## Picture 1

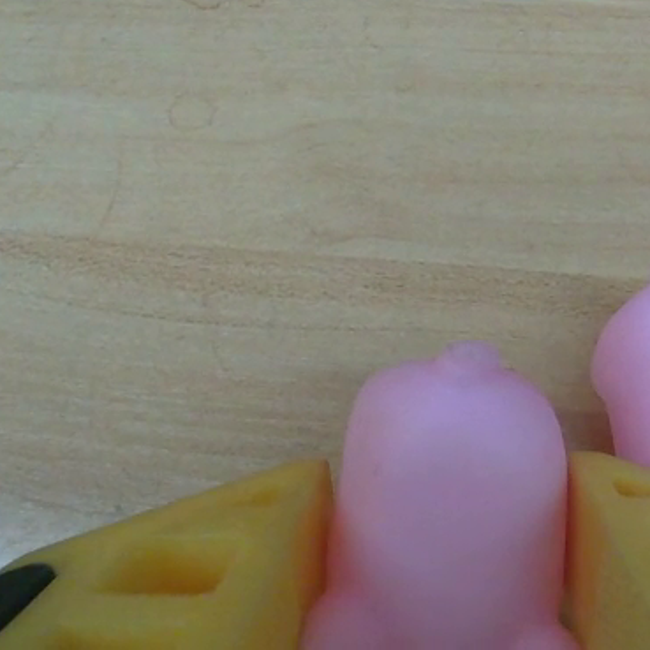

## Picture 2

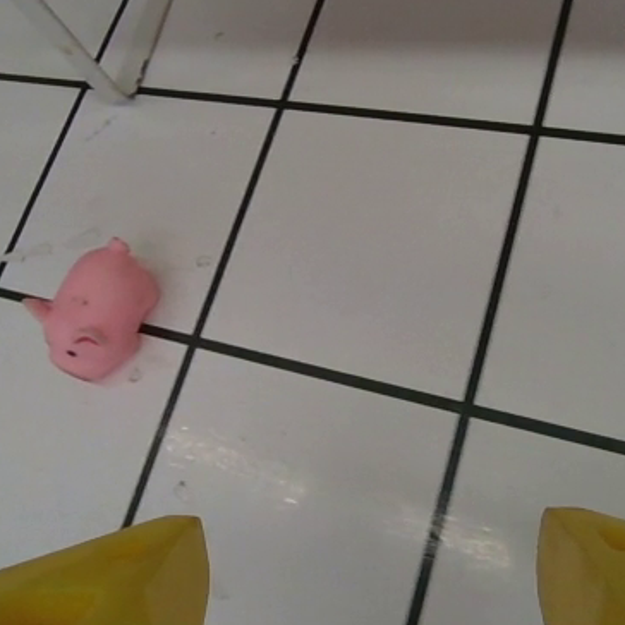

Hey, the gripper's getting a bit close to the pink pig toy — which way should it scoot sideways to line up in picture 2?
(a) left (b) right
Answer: (a) left
